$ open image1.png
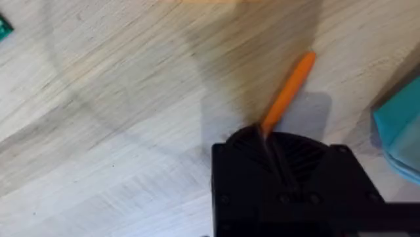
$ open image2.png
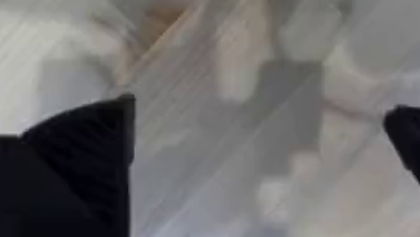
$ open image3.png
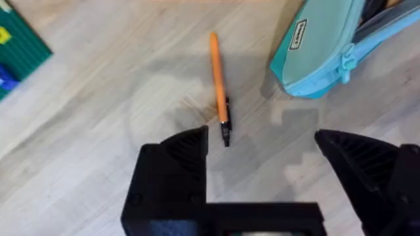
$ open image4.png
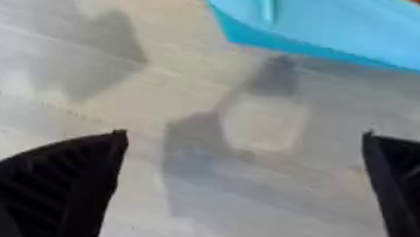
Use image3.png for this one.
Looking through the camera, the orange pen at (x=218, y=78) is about 313 mm away.
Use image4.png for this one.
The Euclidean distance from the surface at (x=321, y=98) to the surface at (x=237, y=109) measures 56 mm.
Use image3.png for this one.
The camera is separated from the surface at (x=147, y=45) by 324 mm.
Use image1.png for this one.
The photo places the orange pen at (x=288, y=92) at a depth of 186 mm.
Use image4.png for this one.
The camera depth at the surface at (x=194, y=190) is 363 mm.
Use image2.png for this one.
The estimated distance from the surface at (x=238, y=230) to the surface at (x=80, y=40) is 169 mm.
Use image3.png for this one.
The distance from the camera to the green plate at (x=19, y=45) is 324 mm.
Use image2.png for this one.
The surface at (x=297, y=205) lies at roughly 406 mm from the camera.
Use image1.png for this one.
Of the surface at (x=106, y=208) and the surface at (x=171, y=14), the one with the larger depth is the surface at (x=106, y=208).
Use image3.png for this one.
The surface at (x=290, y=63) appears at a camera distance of 277 mm.
